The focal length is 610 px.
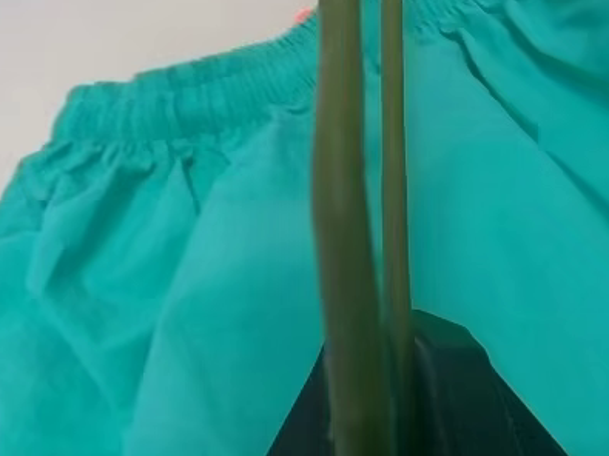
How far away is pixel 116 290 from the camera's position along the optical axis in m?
0.191

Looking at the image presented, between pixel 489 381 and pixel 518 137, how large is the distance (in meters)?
0.100

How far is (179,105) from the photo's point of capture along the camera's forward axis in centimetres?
21.9

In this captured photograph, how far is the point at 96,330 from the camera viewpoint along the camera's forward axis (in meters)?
0.181

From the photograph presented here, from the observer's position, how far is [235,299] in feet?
0.461

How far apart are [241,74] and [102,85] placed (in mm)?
55

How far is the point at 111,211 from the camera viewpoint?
0.209m

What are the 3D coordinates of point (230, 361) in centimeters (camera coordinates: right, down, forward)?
(-1.6, 2.9, 13.0)

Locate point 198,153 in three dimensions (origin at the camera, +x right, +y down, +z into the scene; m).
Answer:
(-0.036, -0.025, 0.212)

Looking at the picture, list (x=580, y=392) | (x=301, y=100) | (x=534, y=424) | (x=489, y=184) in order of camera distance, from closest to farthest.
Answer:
(x=534, y=424) < (x=580, y=392) < (x=489, y=184) < (x=301, y=100)

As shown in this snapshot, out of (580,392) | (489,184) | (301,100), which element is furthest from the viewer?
(301,100)

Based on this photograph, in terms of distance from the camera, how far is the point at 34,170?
0.241 m

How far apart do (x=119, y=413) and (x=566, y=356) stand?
11.5 centimetres

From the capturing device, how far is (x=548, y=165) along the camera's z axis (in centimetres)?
14.7

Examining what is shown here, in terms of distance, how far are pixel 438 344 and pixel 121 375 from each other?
4.71 inches

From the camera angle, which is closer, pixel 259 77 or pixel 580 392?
pixel 580 392

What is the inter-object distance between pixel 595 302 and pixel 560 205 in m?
0.026

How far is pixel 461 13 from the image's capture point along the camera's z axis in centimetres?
19.8

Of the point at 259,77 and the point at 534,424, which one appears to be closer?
the point at 534,424

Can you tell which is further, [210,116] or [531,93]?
[210,116]

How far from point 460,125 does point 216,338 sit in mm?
84

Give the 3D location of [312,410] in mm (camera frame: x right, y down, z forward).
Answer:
(1, 22, 72)

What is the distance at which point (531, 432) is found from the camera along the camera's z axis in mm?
64
